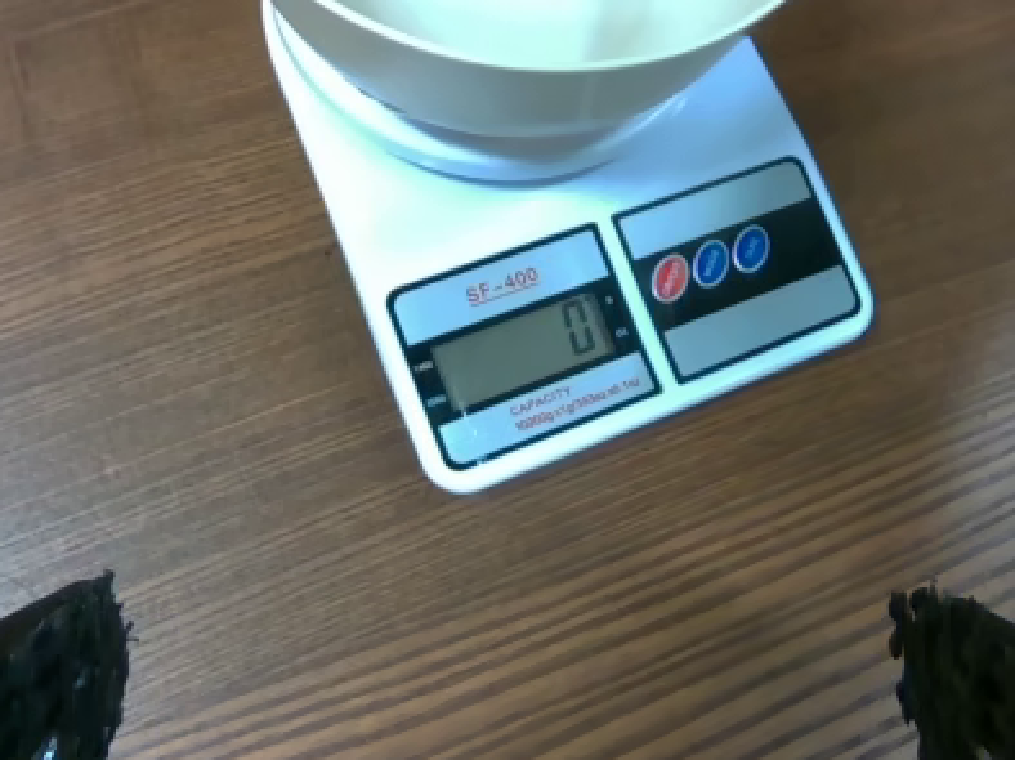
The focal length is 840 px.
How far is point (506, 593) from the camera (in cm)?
24.5
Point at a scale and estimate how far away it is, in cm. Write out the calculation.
Location: (586, 297)
Edges: (345, 255), (776, 90)
Size in the image = √((776 - 345)² + (255 - 90)²) = 462 px
True size ≈ 14.9 cm
Distance = focal length × true size / size in the image = 840 × 14.9 / 462 = 27.1 cm
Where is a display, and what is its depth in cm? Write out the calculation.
Location: (550, 338)
Edges: (444, 381), (605, 319)
Size in the image = √((605 - 444)² + (381 - 319)²) = 173 px
True size ≈ 5.1 cm
Distance = focal length × true size / size in the image = 840 × 5.1 / 173 = 24.8 cm
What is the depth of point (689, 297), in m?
0.256
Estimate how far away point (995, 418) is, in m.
0.278
